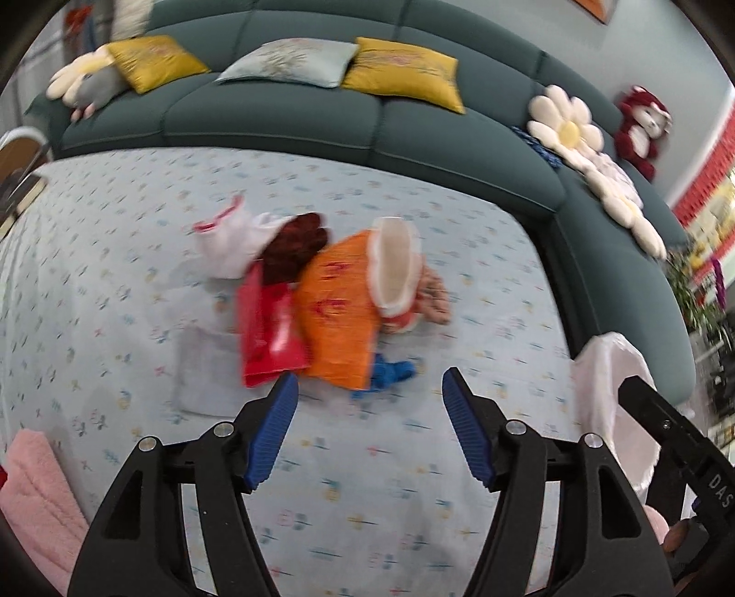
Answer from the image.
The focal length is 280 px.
Prompt: Which has the larger depth value, the teal corner sofa at x=285, y=115 or the blue scrap at x=391, y=372? Tell me briefly.
Response: The teal corner sofa.

Prompt: What is the depth value of the patterned tablecloth at x=414, y=482? Tell me briefly.
Response: Roughly 7.7 inches from the viewpoint.

Prompt: Compared to the orange wrapper at x=338, y=322, how much farther from the lens is the point at x=189, y=91? Answer in a sentence.
Response: The point at x=189, y=91 is farther by 17.2 inches.

Prompt: Report the depth difference of the point at x=543, y=289 with respect to the red-and-white paper cup at x=395, y=267. Tell me briefly.
Response: Estimated 6.0 inches.

